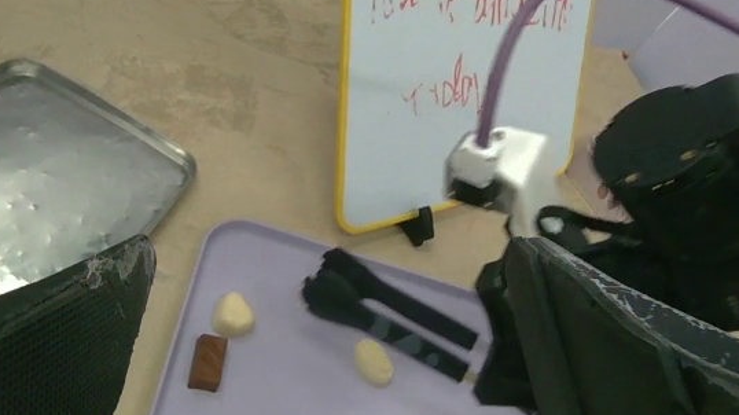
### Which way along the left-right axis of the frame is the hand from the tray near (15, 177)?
Right

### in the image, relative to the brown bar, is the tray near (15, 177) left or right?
Left

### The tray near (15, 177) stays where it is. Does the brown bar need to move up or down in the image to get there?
Up

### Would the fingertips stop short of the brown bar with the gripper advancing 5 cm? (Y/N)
Y

